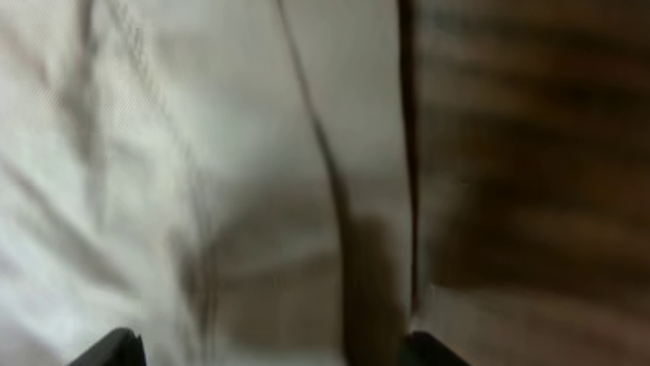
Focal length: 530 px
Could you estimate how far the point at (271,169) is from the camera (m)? Roughly 0.109 m from the viewpoint.
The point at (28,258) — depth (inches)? The camera is 5.4 in from the point at (28,258).
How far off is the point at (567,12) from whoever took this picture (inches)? Roughly 3.5 in.
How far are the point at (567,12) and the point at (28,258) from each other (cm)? That's roughly 13.8 cm.
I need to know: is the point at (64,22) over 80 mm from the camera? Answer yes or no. Yes
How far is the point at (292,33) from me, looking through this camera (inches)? 3.9 in or so.
